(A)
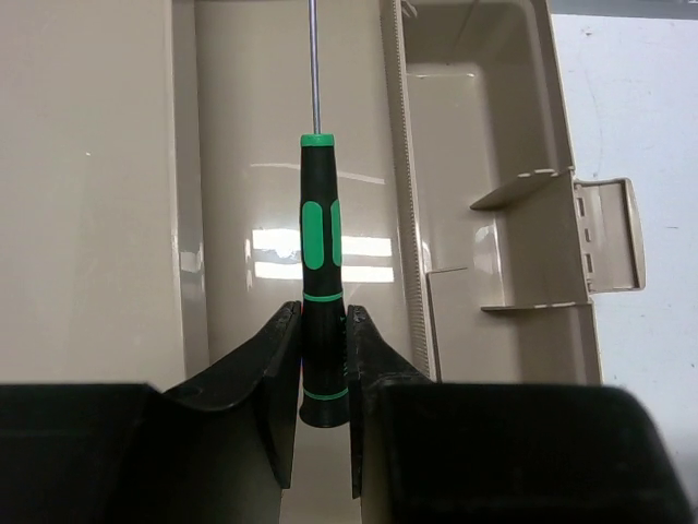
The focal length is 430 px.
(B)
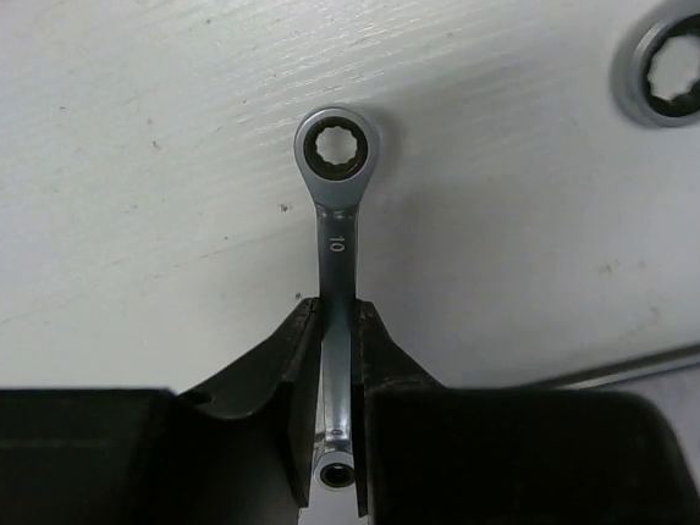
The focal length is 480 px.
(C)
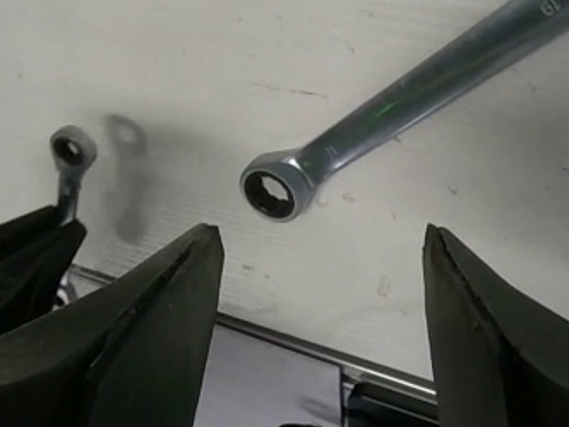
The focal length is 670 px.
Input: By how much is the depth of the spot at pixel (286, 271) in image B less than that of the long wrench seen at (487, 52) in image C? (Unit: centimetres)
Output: 5.5
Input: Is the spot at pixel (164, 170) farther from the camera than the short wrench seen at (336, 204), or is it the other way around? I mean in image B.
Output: spot at pixel (164, 170)
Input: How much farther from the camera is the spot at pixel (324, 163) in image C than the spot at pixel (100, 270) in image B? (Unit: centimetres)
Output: 11.5
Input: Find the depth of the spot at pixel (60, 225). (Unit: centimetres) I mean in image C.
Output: 35.7
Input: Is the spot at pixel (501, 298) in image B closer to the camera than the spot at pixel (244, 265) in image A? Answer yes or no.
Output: yes
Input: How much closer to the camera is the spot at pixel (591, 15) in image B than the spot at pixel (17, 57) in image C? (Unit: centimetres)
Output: 22.5
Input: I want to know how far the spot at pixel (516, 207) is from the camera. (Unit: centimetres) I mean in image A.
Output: 39.9
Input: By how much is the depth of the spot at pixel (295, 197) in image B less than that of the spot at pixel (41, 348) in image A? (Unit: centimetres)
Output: 4.4
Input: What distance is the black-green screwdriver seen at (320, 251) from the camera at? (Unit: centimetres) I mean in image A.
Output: 12.9
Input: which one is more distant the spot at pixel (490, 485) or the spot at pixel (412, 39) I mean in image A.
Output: spot at pixel (412, 39)
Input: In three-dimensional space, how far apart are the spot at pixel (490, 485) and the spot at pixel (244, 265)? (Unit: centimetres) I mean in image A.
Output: 25.6
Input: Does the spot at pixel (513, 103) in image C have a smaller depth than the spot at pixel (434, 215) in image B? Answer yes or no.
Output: no
